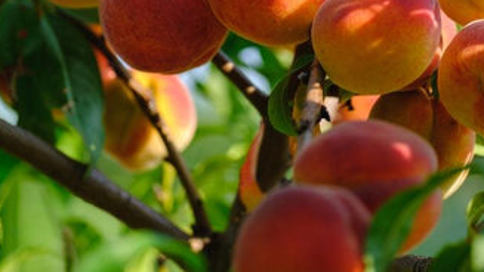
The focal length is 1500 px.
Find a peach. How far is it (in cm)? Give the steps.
Pixel: (373, 167)
Edge pixels: (308, 144), (440, 194)
Apparent span = sqrt((440 - 308)**2 + (194 - 144)**2) = 141 px
True span ~ 6.3 cm
Distance from the camera = focal length * true span / apparent span = 1500 * 6.3 / 141 = 67.0 cm
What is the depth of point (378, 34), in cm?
79.3
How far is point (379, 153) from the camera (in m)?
0.675
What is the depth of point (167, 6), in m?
0.901
